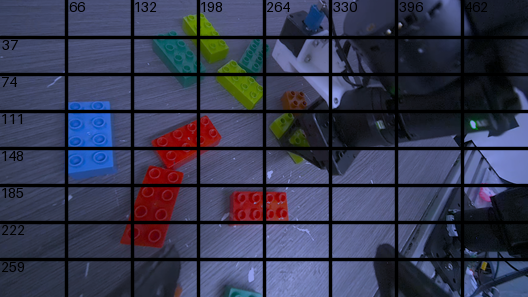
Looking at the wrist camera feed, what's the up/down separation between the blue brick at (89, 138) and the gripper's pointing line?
up by 0.3 in
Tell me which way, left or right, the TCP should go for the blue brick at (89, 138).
left
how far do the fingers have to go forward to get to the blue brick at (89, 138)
roughly 3.9 in
